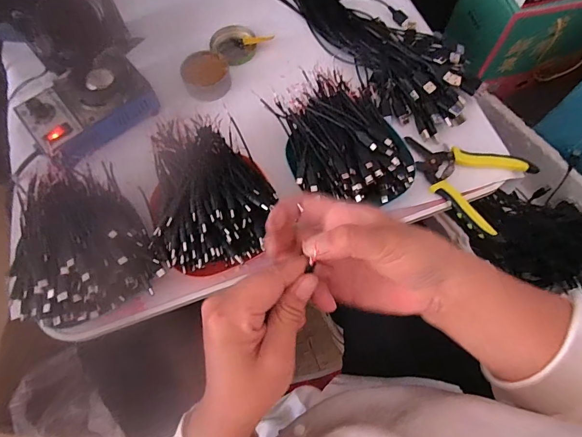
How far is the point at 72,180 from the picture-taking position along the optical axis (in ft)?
1.416

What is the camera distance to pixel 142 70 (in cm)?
55.5

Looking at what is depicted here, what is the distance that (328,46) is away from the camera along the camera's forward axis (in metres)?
0.550

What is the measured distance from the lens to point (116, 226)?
16.16 inches

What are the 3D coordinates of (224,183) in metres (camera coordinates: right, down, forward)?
(-0.069, -0.036, 0.403)

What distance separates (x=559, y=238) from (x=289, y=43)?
582 mm

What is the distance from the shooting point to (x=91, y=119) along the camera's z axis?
480 millimetres

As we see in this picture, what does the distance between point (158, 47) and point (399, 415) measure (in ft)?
1.869

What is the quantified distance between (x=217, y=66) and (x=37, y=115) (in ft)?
0.747

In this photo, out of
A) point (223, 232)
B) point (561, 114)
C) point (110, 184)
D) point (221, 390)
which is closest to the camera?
point (221, 390)

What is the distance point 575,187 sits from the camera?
2.302 ft

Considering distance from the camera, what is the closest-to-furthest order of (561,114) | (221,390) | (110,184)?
(221,390)
(110,184)
(561,114)

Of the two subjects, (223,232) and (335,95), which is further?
(335,95)

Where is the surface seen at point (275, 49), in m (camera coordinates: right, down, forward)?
(-0.022, -0.247, 0.568)

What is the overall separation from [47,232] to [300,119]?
294mm

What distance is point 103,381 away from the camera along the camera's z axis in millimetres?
491

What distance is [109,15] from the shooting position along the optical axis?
54.1 cm

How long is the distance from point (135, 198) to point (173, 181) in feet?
0.218

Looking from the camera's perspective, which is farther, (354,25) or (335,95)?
(354,25)

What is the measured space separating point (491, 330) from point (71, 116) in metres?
0.510

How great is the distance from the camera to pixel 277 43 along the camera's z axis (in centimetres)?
57.1

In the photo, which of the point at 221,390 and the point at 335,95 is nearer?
the point at 221,390

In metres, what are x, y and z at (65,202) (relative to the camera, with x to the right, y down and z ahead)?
(-0.237, -0.016, 0.411)
